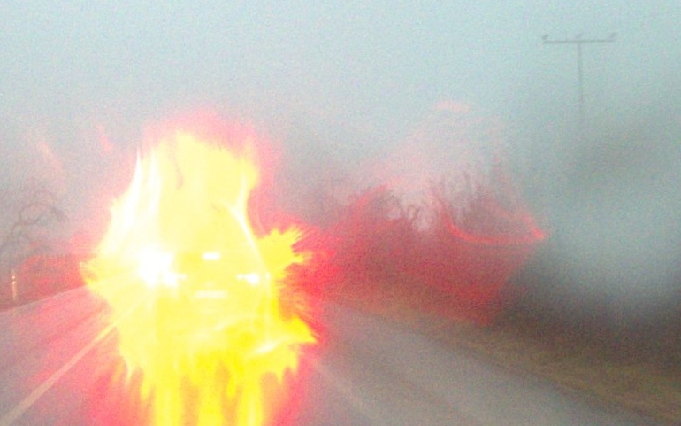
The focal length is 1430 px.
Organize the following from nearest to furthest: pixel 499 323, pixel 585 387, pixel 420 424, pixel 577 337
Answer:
pixel 420 424
pixel 585 387
pixel 577 337
pixel 499 323

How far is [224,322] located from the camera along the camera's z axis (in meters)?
21.7

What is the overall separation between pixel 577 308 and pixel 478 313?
7.27 metres

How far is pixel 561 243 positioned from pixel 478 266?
11.3 metres

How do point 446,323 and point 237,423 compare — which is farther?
point 446,323

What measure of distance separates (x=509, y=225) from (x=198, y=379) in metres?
10.2

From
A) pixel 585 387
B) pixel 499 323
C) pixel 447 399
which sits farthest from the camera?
pixel 499 323

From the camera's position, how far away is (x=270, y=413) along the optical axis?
21682 millimetres

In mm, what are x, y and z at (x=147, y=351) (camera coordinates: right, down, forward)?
(-2945, 2001, 21554)

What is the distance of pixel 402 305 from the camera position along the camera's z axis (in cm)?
4217

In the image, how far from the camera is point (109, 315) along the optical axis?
70.4 ft

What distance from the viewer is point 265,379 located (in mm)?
21810

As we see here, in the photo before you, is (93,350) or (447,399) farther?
(93,350)

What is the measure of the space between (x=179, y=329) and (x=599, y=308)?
6.88 metres

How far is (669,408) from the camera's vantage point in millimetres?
16139

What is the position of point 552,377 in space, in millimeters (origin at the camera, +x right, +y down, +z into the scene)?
(3021, 2253, 20690)

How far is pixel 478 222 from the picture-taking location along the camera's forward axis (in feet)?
126

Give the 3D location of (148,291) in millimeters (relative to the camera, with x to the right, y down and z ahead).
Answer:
(-2945, 1139, 21655)

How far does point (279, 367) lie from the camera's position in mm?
21720

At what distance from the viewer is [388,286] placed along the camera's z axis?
4899 centimetres

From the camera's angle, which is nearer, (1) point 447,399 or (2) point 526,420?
(2) point 526,420

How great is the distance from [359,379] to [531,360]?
17.3 ft

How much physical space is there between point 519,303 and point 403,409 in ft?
45.8
